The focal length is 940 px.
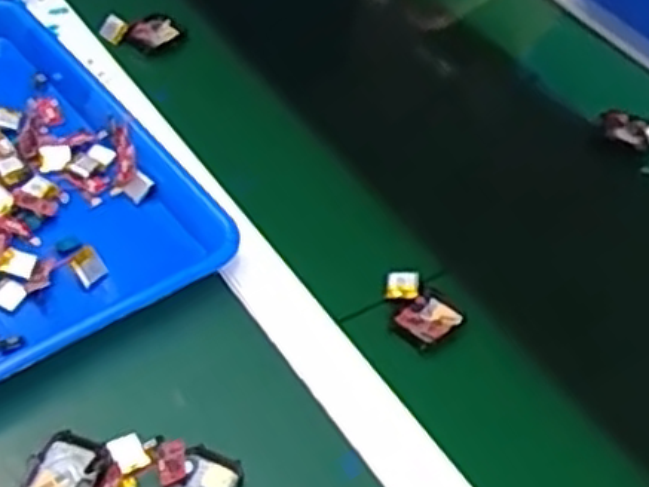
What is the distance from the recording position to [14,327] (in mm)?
545

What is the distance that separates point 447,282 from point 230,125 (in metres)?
0.221

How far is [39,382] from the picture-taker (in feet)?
1.768

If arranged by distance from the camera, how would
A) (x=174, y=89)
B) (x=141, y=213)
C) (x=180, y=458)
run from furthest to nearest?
1. (x=174, y=89)
2. (x=141, y=213)
3. (x=180, y=458)

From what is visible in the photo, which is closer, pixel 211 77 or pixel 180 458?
pixel 180 458

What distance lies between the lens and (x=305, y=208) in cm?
70.4

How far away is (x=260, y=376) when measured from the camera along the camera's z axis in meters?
0.558

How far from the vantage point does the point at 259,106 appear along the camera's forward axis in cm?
72.7

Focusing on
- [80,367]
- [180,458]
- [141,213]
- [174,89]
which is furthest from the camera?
[174,89]

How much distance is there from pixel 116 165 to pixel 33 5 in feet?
0.715

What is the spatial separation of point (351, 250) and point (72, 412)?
0.250 m

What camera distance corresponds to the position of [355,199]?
70.2 centimetres

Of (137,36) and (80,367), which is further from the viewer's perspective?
(137,36)

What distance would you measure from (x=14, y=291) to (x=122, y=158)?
12.8 cm

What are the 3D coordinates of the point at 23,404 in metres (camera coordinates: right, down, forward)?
(-0.176, 0.094, 0.530)

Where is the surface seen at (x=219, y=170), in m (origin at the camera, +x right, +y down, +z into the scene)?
(-0.082, -0.057, 0.724)

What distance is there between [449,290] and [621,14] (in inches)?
13.86

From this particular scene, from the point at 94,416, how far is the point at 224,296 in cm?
10.6

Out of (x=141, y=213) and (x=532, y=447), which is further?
(x=141, y=213)

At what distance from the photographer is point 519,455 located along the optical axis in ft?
1.849

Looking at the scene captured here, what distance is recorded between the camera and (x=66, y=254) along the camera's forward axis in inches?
22.87

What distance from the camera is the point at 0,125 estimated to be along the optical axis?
2.141 feet

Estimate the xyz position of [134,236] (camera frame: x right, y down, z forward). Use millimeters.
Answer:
(-126, -4, 613)
